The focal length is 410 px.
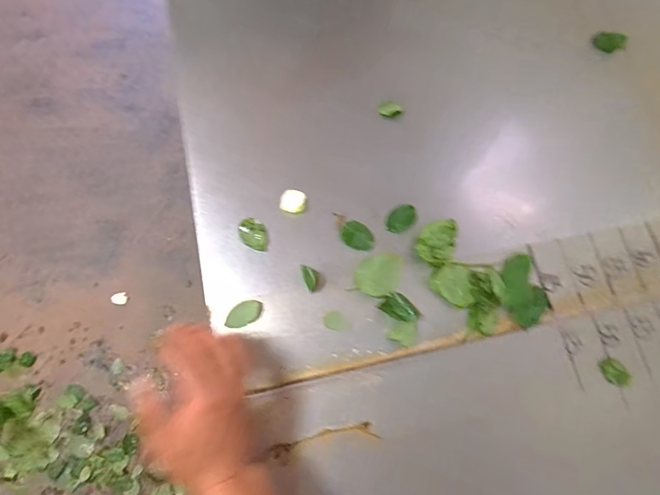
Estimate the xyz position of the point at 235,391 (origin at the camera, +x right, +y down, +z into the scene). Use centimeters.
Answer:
(-8.9, 13.5, 38.7)

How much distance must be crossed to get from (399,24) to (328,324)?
49.3 cm

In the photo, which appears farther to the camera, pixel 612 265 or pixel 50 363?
pixel 50 363

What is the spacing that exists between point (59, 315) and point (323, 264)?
3.368 ft

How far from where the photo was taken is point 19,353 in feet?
3.751

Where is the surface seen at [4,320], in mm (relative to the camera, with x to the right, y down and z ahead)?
(-923, 207, 1166)

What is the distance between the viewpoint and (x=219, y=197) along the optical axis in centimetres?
57.1

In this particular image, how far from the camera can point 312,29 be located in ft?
2.066

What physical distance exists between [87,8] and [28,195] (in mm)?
676

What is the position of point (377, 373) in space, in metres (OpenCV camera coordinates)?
(0.059, 0.158, 0.518)

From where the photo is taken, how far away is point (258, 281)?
0.542 metres

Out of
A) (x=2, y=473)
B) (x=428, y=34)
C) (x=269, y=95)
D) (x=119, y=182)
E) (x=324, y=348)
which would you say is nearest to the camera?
(x=324, y=348)

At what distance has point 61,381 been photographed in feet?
3.772

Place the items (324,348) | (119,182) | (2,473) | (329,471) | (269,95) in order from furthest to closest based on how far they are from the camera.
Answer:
(119,182), (2,473), (269,95), (324,348), (329,471)

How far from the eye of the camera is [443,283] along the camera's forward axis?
55.3 centimetres

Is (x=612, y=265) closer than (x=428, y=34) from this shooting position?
Yes

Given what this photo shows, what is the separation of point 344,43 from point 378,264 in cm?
35.8

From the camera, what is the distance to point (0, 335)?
3.726ft

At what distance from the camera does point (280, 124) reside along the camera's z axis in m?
0.586

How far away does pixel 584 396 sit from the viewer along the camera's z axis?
21.17 inches

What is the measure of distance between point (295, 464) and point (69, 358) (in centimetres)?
98.9

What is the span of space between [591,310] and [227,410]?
1.634ft

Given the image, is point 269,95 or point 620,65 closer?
point 269,95
